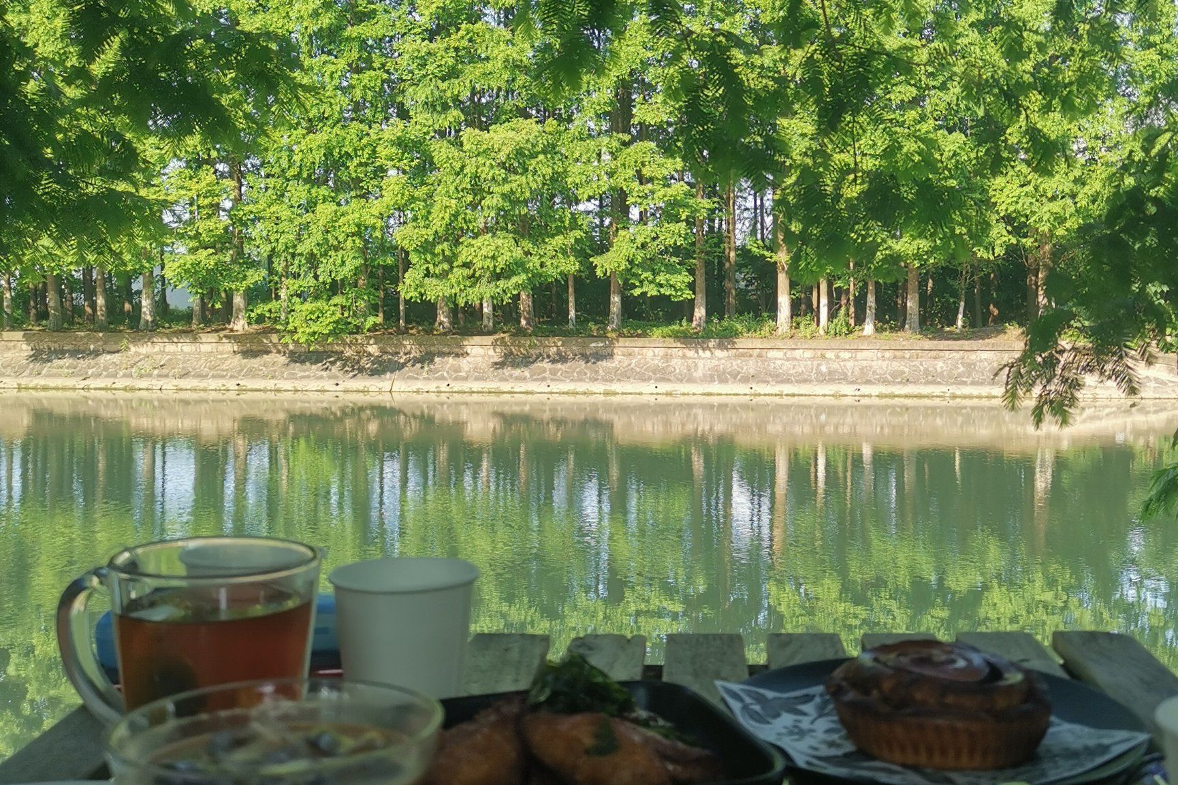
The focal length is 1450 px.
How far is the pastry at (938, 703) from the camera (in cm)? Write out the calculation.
Edge pixels: (824, 683), (1051, 711)
Real span: about 11.0 cm
Apparent span = sqrt((1051 - 824)^2 + (711 - 683)^2) = 229 px
Depth = focal length * real span / apparent span = 1450 * 11.0 / 229 = 69.7 cm
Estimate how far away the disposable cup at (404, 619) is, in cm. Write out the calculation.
Edge pixels: (329, 574), (479, 574)
Real span: about 7.5 cm
Apparent span = 479 - 329 = 150 px
Depth = focal length * real span / apparent span = 1450 * 7.5 / 150 = 72.5 cm
